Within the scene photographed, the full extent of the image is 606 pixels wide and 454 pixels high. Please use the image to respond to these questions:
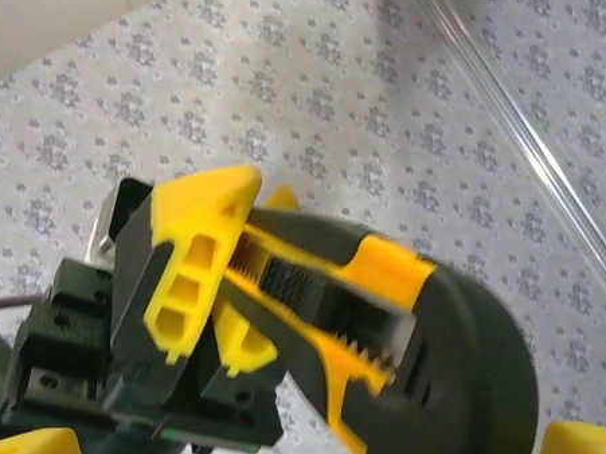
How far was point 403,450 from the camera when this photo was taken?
0.082 m

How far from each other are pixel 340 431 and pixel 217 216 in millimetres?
86

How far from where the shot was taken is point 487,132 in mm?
798

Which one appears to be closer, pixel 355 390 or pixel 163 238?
pixel 355 390

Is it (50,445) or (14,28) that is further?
(14,28)

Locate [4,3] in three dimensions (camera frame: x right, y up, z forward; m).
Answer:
(-0.961, 0.720, 1.714)

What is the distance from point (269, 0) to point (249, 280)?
28.15 inches

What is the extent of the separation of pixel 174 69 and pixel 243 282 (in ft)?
2.138

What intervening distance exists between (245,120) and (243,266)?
603 mm

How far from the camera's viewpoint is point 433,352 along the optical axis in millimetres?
81

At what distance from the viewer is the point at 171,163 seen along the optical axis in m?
0.718

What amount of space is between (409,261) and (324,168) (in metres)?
0.663

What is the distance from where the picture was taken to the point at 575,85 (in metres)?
0.690

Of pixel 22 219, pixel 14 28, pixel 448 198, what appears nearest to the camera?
pixel 22 219

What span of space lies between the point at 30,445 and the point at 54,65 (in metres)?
0.743

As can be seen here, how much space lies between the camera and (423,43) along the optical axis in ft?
2.641

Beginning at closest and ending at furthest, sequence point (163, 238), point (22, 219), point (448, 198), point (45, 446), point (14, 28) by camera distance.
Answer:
point (45, 446) < point (163, 238) < point (22, 219) < point (448, 198) < point (14, 28)

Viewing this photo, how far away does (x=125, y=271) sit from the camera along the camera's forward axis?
0.174 m

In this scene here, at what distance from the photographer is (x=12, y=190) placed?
26.66 inches

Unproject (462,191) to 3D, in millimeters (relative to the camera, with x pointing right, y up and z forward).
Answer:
(236, 52, 777)

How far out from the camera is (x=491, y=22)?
75.6 centimetres

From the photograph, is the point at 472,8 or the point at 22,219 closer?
the point at 22,219

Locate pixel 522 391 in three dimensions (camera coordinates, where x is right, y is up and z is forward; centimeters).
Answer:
(3.2, -2.4, 7.5)
